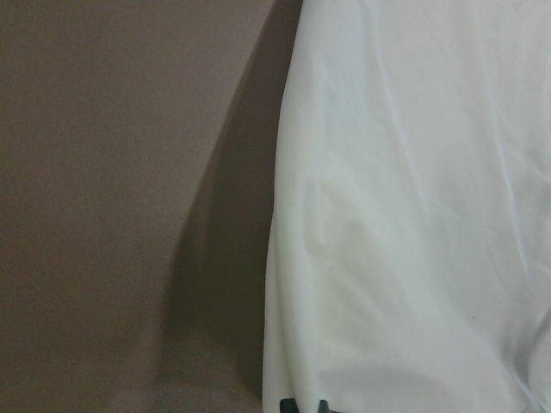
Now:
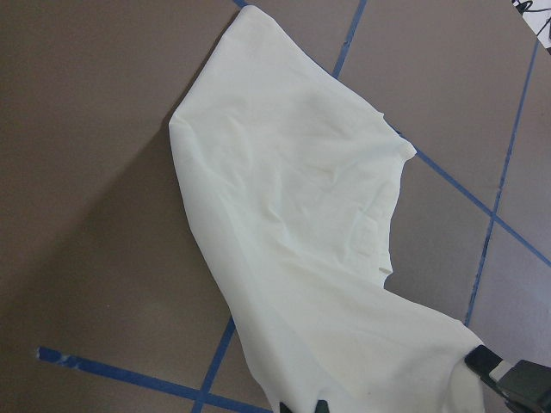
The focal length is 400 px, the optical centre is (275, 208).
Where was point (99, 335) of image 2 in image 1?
out of view
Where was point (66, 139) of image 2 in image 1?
[25, 155]
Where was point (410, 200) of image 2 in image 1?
out of view
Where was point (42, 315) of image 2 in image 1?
out of view
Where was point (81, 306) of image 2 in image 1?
out of view
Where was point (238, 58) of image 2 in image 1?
[359, 24]
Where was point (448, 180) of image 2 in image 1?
out of view
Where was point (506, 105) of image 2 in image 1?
out of view
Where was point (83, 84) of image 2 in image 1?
[75, 35]
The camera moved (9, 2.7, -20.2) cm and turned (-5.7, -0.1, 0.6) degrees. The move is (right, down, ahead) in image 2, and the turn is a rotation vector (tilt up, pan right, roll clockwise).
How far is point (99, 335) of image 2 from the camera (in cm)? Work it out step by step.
In image 1: out of view, so can't triangulate
Estimated depth ≈ 35.3 cm
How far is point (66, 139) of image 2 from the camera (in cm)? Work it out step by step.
In image 1: (25, 155)
Lens distortion: small
Without the rotation = (25, 155) rotated by (5.7, 0.1, -0.6) degrees = (21, 117)
Shift in x = 21 − 66 = -45 px
Pixels from centre = 21 − 275 = -254 px
Depth = (focal length × move right − pixels from centre × move ahead) / shift = (400 × 9 − (-254) × (-20.2)) / (-45) = (3600 − 5130.8) / (-45) = -1530.8 / (-45) = 34.0 cm
